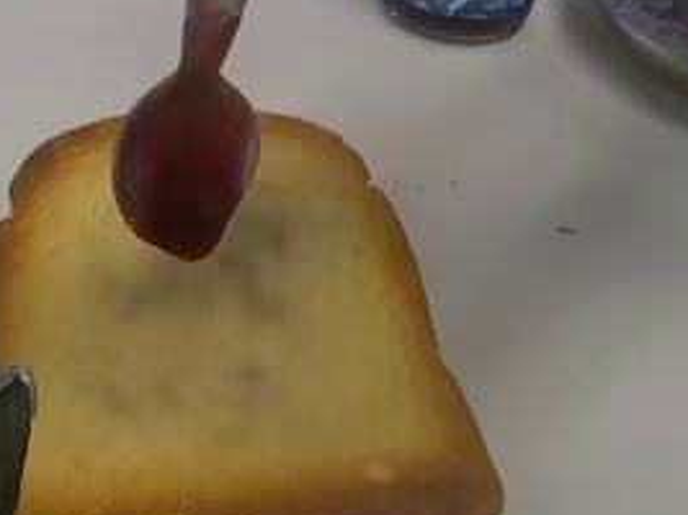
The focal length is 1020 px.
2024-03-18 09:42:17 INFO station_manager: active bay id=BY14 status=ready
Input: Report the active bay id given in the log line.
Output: BY14
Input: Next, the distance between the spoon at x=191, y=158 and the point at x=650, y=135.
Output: 198 mm
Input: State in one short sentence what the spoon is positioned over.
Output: The spoon is over the slice of toasted bread.
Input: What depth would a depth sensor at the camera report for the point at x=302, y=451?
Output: Around 205 mm.
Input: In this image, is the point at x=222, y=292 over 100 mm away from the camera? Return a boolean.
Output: True
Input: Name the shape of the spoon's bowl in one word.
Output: Oval
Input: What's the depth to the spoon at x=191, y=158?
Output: Around 185 mm.
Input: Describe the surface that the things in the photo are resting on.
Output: A plain white surface
